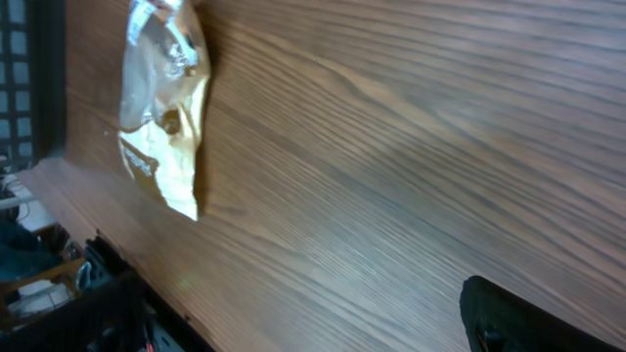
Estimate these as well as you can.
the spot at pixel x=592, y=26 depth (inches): 6.4
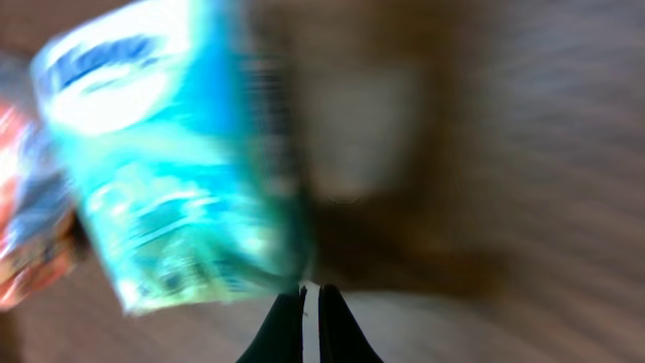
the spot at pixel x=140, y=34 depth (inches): 2.6
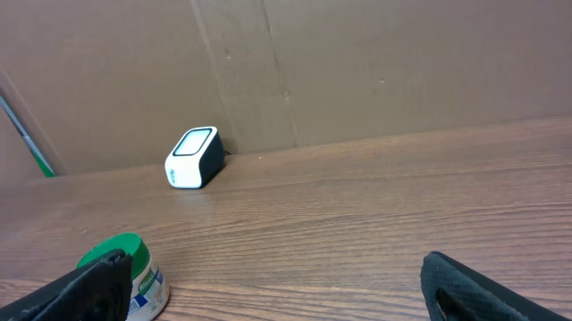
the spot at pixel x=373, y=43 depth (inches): 20.6
